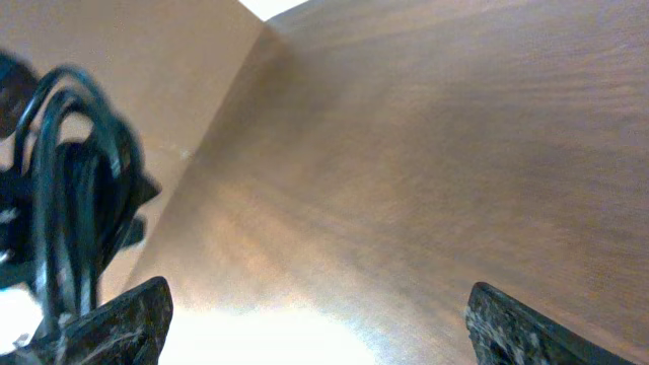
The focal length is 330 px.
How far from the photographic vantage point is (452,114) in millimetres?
296

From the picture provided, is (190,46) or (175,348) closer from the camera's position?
(175,348)

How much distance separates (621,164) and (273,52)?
0.675 metres

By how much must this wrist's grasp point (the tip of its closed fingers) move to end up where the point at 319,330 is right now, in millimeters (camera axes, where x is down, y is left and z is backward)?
(103, 1, -209)

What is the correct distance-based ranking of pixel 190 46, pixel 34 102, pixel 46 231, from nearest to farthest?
pixel 46 231 → pixel 34 102 → pixel 190 46

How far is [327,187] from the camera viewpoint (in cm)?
38.7

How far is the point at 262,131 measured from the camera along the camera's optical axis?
595 mm

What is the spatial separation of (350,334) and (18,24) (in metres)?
0.800

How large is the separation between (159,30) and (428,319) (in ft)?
2.609

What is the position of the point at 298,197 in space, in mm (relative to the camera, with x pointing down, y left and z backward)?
(20, 29, -421)

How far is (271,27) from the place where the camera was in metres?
0.822

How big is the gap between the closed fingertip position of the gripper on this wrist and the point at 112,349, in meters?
0.051

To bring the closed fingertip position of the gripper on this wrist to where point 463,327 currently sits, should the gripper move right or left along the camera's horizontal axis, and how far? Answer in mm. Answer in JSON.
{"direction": "right", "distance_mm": 94}

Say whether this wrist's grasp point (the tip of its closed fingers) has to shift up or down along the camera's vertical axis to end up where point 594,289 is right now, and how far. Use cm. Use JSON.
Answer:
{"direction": "down", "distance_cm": 2.4}

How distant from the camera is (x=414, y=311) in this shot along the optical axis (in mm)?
245

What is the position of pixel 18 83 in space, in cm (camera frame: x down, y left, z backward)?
(-5.6, 17.2, -18.6)

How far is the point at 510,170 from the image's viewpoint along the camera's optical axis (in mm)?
236

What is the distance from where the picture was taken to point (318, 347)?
296 millimetres

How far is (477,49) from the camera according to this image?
1.002ft

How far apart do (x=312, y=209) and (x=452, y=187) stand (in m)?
0.172

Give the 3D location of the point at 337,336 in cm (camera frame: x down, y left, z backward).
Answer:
(13.5, -1.4, -28.6)

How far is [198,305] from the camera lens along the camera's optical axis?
19.53 inches

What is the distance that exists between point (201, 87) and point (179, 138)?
0.442 ft

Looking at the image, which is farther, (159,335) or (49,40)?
(49,40)

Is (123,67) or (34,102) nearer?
(34,102)

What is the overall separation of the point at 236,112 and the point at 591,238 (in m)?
0.690

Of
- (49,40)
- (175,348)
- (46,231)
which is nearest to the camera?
(46,231)
